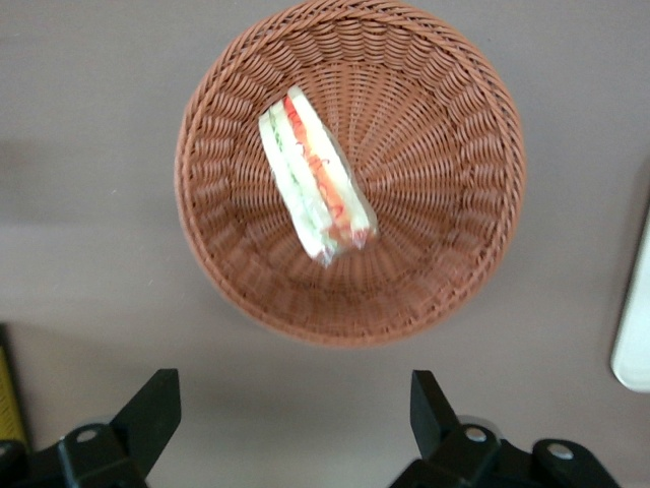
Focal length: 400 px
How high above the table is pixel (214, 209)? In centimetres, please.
3.1cm
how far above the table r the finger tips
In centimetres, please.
24.4cm
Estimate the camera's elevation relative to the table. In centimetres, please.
38.5cm
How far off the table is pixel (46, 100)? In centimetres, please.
0.0cm
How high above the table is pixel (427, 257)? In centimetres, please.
1.8cm
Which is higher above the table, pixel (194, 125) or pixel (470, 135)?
pixel (194, 125)
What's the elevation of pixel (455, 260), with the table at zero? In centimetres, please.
3.6cm
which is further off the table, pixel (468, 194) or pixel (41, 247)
pixel (468, 194)
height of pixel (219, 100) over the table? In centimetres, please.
4.7cm
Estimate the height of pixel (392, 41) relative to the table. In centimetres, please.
3.9cm
